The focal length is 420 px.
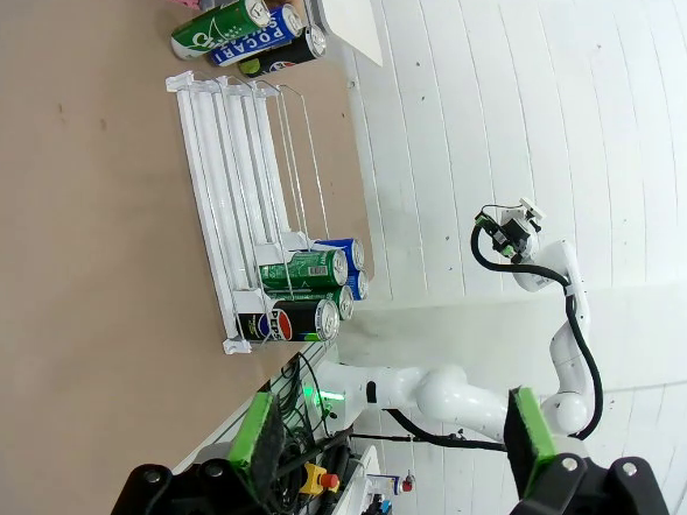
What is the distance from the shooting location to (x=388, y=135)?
197.7 centimetres

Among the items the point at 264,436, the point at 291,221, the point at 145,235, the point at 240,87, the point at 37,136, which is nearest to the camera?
the point at 264,436

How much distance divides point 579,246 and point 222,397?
1747 millimetres

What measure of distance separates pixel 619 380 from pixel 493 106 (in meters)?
1.490

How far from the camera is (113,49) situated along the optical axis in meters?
0.392

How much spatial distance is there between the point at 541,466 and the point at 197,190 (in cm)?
51.2

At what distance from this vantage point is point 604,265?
1704mm

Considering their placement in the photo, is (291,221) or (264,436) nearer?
(264,436)

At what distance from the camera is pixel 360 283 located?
673mm

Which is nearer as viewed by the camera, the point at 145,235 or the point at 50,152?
the point at 50,152

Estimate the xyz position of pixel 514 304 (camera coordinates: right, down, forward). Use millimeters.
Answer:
(807, 218, 1871)

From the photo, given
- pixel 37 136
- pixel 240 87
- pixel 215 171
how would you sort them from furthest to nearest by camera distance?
pixel 240 87 > pixel 215 171 > pixel 37 136

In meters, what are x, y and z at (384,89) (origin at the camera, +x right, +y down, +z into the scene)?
(0.201, -0.815, 1.932)

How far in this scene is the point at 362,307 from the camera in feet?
7.246

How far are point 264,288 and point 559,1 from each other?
189.8 centimetres

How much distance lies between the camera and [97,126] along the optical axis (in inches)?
14.87

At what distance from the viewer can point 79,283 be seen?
0.355 m

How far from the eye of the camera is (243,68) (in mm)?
625

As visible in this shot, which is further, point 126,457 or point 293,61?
point 293,61

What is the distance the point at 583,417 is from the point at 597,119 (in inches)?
54.29

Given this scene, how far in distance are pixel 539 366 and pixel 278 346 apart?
1.621 meters

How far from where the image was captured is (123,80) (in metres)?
0.409

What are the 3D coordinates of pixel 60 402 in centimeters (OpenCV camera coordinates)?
(-26.5, 13.5, 31.7)
